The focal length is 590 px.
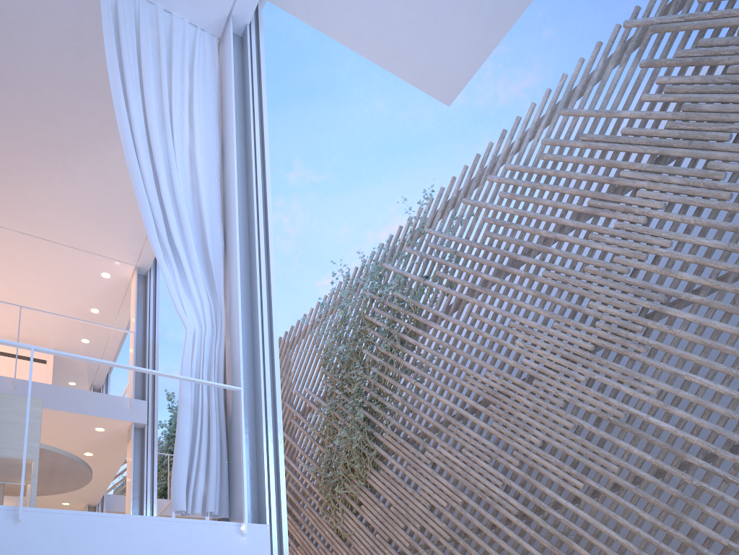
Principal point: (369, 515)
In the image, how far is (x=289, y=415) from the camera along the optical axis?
575 centimetres

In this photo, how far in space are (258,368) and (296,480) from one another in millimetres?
2985

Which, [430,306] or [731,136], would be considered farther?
[430,306]

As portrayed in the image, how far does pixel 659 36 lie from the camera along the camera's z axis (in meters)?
3.03

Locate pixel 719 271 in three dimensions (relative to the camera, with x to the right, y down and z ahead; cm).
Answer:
(159, -111, 270)

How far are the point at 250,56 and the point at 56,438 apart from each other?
2.53m

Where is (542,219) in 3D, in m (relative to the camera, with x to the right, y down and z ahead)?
(1.00, -1.71, 3.42)

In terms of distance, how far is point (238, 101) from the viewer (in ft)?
8.59

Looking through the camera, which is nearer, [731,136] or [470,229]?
[731,136]

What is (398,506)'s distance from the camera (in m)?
4.13

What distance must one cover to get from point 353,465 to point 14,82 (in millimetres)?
2789

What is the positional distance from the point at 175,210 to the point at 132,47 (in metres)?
0.76

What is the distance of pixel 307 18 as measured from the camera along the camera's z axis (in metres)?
2.88

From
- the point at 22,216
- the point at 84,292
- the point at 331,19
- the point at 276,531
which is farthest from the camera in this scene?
the point at 84,292

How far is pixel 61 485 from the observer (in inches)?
95.7

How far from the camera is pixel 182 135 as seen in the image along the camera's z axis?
2.48 m

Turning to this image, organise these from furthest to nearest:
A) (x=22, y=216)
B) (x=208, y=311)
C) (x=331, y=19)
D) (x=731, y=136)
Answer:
1. (x=22, y=216)
2. (x=331, y=19)
3. (x=731, y=136)
4. (x=208, y=311)

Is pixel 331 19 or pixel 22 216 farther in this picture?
pixel 22 216

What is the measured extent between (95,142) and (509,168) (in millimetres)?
2381

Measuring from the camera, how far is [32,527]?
1.66 m

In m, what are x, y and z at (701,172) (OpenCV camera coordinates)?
(1.53, -1.58, 2.73)

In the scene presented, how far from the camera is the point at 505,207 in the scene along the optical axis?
3645mm

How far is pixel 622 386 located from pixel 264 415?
1815 millimetres
